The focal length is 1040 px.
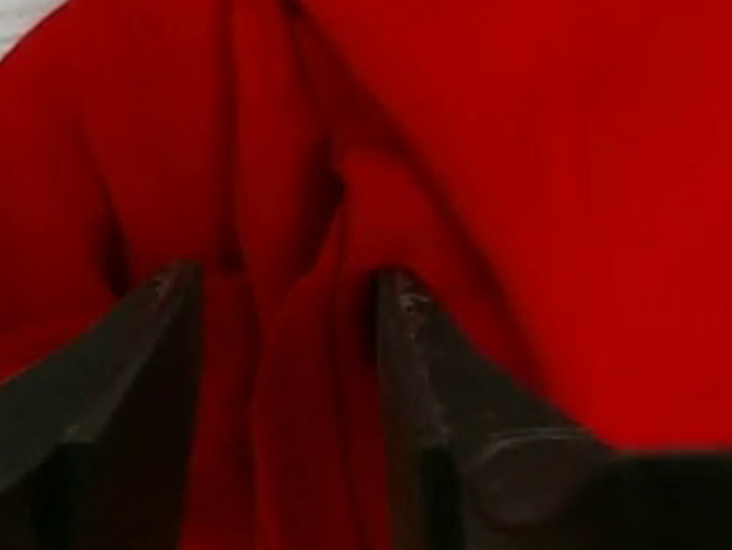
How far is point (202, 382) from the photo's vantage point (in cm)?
17.1

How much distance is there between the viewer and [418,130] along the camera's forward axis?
0.15 metres

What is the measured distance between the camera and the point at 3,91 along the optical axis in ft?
0.54

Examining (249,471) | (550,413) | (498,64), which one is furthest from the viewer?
(249,471)

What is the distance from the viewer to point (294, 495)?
0.540ft

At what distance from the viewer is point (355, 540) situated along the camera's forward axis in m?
0.17

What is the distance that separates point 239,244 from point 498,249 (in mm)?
43

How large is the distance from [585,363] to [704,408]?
0.03 meters

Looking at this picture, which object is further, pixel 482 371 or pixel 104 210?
pixel 104 210

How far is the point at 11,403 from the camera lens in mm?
97

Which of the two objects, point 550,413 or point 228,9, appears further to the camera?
point 228,9

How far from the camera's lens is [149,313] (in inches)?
5.48

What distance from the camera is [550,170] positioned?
15.0 cm

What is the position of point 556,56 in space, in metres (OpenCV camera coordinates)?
(0.028, -0.033, 0.155)

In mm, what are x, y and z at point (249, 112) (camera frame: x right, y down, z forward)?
(-18, -25, 157)

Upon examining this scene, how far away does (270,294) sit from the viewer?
16.4 centimetres

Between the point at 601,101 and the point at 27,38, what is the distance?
92 mm

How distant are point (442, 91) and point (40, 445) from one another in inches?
3.17

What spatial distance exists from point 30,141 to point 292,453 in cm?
6.5

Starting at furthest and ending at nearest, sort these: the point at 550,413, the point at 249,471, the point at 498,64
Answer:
the point at 249,471 → the point at 498,64 → the point at 550,413

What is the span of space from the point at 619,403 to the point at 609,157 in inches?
1.45

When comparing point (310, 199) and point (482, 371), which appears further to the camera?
point (310, 199)

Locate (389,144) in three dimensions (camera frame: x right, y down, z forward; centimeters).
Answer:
(0.3, -1.9, 15.2)
